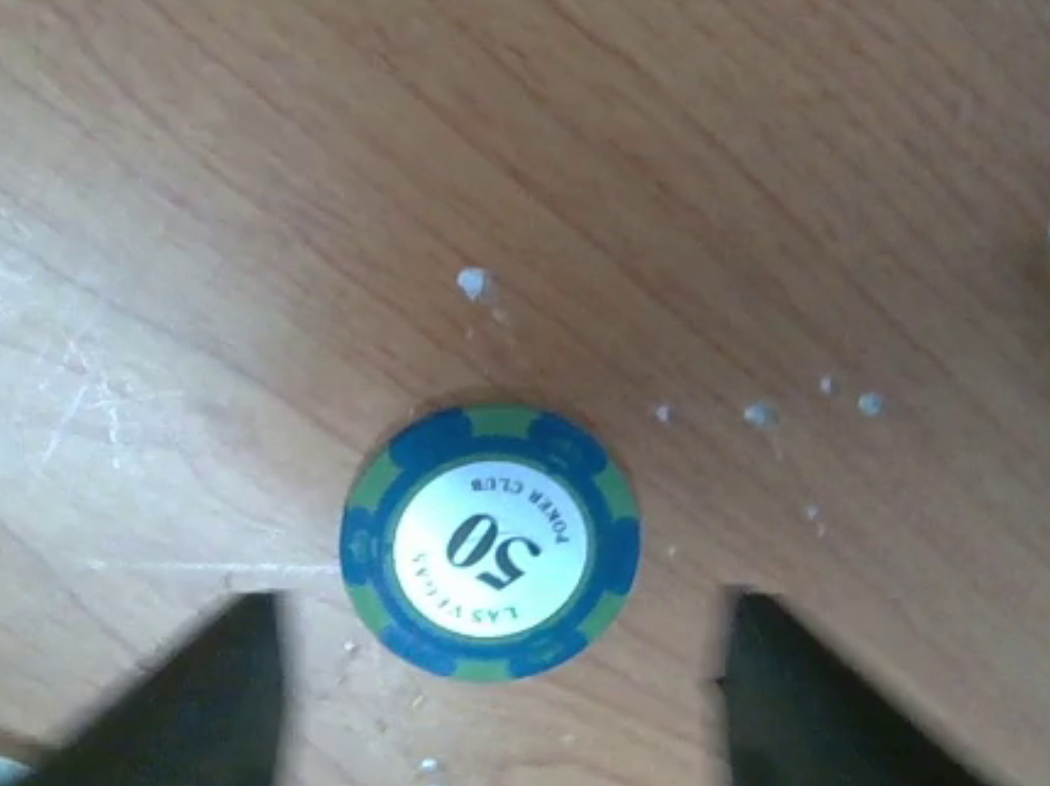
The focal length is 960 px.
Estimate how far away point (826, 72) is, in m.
0.117
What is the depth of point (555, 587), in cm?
12.8
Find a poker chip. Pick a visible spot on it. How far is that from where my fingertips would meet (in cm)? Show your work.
Where the fingertips would meet: at (502, 642), depth ≈ 9.5 cm
Poker chip: at (494, 535), depth ≈ 12.6 cm
Forward = object depth − fingertip depth = 12.6 − 9.5 = 3.1 cm
Right of the fingertips ≈ -0.1 cm
Down from the fingertips ≈ -0.3 cm
Total distance = √(forward² + right² + down²) = √(3.1² + (-0.1)² + (-0.3)²) = 3.1 cm
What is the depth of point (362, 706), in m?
0.135
